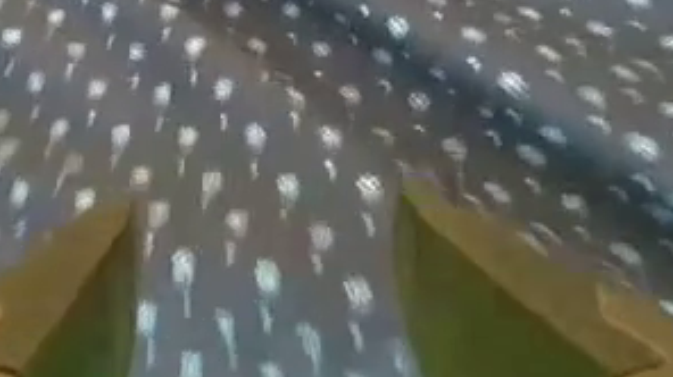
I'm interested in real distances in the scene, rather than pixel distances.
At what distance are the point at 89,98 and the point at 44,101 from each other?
0.013 m

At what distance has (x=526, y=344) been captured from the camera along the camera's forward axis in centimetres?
8.1

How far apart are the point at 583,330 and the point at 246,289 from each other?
0.112m

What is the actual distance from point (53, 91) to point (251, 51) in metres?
0.054

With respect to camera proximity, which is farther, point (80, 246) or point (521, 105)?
point (521, 105)

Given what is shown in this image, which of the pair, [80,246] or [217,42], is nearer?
[80,246]

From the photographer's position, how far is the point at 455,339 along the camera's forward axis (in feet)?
0.313

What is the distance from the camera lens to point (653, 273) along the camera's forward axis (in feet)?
0.597

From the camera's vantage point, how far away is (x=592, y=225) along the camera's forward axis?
0.606 feet

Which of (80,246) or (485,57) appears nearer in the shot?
(80,246)

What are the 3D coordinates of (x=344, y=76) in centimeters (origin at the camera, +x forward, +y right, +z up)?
(19.2, 0.2, 2.9)

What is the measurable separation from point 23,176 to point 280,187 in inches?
2.65

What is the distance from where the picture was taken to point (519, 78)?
0.183 metres

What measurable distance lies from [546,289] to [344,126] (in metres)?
0.112

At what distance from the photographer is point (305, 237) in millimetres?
178

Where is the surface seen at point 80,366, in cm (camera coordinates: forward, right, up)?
(7.1, -2.5, -1.8)

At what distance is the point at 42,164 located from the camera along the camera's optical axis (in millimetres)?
183

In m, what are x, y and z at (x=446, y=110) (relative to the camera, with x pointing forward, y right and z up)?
(0.189, 0.026, 0.020)

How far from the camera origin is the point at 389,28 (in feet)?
0.611

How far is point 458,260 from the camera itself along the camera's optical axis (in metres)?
0.092
